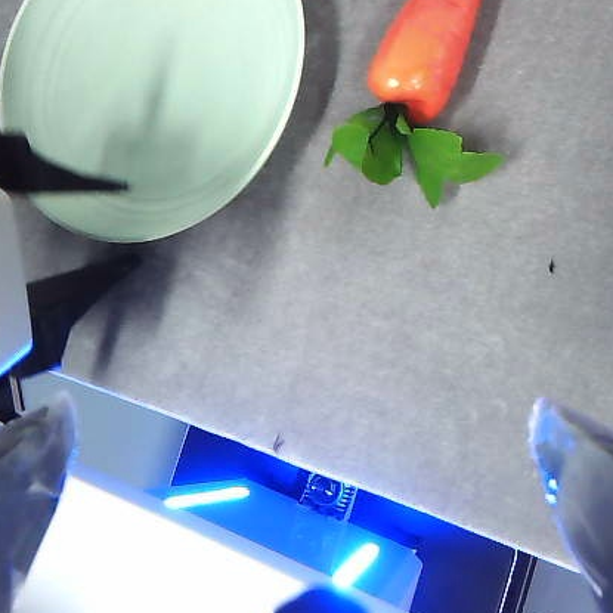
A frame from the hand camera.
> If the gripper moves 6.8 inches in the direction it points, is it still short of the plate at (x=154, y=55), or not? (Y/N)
Y.
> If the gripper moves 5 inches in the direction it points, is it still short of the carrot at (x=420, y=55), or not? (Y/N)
Y.
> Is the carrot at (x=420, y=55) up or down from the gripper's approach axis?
Move up.
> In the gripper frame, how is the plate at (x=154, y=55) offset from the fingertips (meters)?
It's 0.092 meters left, 0.058 meters up and 0.310 meters forward in the gripper's frame.
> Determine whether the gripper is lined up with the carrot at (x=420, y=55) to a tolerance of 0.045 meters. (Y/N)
N.
